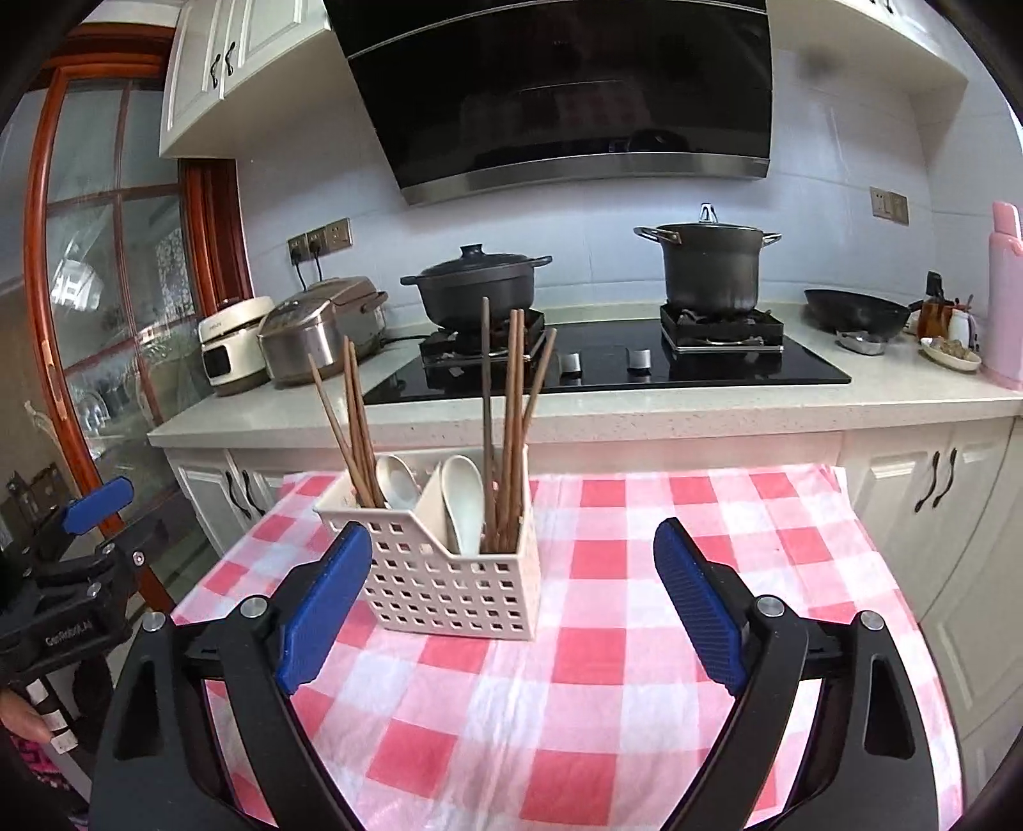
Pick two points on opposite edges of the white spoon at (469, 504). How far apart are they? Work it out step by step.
Physical size ≈ 3.0 cm
Opposite edges: (446, 508), (484, 503)
Size in the image = √((484 − 446)² + (508 − 503)²) = 38 px
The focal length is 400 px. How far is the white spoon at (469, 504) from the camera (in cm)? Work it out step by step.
Depth = focal length × physical size ÷ size in the image = 400 × 3.0 ÷ 38 = 31.6 cm
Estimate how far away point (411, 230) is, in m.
0.990
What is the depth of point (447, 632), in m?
0.303
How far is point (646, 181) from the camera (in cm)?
82.0
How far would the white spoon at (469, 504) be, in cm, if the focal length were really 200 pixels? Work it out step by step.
Depth = focal length × physical size ÷ size in the image = 200 × 3.0 ÷ 38 = 15.8 cm
